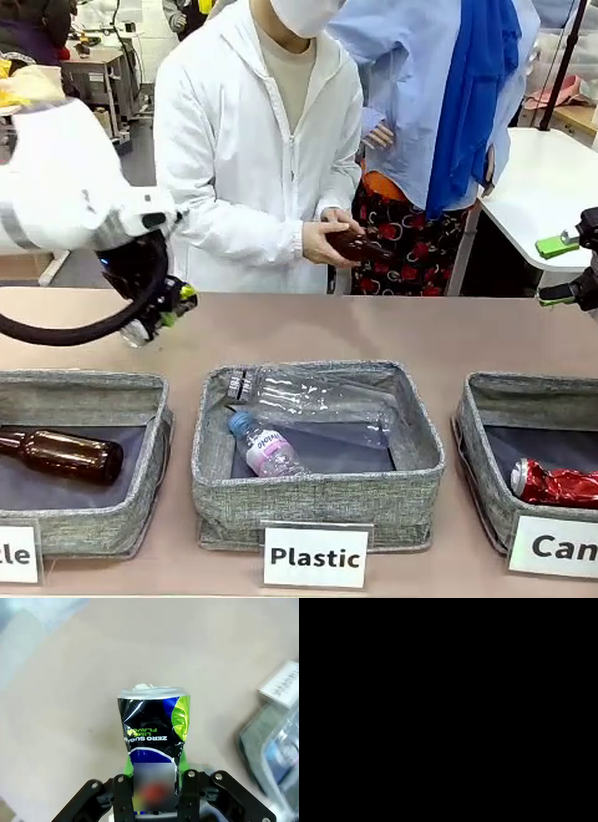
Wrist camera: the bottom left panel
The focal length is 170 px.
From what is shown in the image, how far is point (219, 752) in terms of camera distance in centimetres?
27.5

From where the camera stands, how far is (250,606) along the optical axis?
0.242 m

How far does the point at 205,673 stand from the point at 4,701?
365mm

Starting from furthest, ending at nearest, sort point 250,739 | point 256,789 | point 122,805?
1. point 256,789
2. point 250,739
3. point 122,805

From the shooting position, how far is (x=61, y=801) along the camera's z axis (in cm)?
26.8

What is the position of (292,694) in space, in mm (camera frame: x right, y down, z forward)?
(229, -29, 199)

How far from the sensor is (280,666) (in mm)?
260

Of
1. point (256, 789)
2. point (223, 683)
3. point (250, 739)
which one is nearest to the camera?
point (250, 739)

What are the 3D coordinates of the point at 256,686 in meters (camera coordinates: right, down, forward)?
(0.195, -0.049, 0.264)

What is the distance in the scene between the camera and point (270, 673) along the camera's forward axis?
26.3 centimetres

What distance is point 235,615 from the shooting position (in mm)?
243

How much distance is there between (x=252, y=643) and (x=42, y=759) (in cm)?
43.6

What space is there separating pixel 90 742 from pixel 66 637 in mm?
176

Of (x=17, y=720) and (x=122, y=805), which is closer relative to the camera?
(x=122, y=805)

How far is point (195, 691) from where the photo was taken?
25.8cm

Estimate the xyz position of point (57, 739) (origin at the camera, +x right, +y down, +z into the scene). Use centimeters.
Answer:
(-15.5, 4.5, 25.3)

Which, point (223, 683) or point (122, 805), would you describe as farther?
point (223, 683)

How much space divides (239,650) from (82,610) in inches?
10.78

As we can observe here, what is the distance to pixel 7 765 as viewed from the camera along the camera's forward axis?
0.823 ft

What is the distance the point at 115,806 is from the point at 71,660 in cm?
22.8

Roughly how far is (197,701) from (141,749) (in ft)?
0.555

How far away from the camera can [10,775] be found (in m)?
0.254
